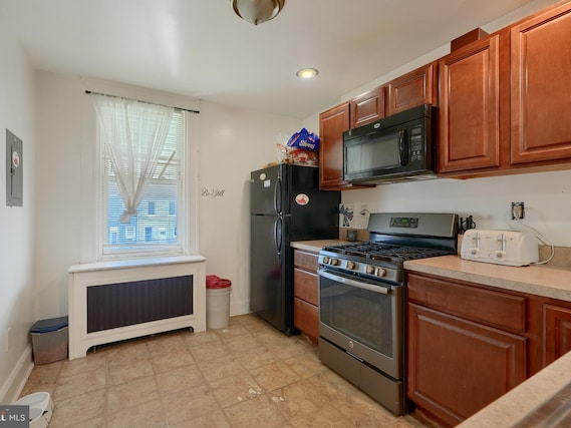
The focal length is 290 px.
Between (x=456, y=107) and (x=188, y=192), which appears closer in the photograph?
(x=456, y=107)

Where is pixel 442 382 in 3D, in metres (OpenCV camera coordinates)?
(0.84, 0.90, 1.54)

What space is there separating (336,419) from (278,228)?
1.61 metres

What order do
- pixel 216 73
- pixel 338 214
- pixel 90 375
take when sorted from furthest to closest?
pixel 338 214, pixel 216 73, pixel 90 375

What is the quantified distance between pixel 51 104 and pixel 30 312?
72.7 inches

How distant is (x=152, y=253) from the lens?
3.02 metres

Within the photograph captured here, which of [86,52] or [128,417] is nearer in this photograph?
[128,417]

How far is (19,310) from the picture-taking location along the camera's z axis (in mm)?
2107

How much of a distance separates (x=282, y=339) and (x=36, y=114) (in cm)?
305

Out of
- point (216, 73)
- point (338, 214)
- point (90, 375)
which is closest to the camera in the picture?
point (90, 375)

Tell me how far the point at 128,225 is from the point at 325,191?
6.79 ft

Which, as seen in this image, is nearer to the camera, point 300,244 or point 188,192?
point 300,244

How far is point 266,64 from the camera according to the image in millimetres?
2450

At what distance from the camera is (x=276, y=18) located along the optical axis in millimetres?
1869

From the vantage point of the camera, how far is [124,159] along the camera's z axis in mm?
2822

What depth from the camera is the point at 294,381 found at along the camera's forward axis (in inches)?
81.6

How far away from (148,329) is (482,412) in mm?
2862

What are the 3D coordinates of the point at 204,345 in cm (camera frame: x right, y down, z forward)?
(-75, 121, 263)

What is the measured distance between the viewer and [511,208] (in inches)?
71.6

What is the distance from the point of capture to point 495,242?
1.66 m

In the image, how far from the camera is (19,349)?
6.75 ft

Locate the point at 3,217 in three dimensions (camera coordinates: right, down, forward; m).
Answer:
(-1.80, 0.02, 1.79)

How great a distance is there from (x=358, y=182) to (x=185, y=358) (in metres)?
2.11
